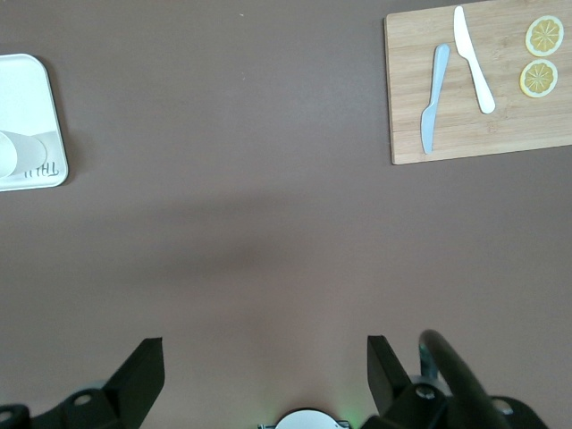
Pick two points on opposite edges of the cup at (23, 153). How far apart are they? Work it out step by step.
True size ≈ 5.9 cm
Edges: (23, 135), (23, 172)
Apparent size = 172 - 135 = 37 px
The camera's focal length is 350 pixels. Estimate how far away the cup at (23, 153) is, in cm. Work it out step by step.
Depth = focal length * true size / apparent size = 350 * 5.9 / 37 = 55.8 cm
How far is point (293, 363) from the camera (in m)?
0.688
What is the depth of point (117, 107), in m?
0.591
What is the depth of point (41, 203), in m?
0.626
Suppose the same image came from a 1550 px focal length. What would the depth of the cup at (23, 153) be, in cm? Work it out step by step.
Depth = focal length * true size / apparent size = 1550 * 5.9 / 37 = 247.2 cm
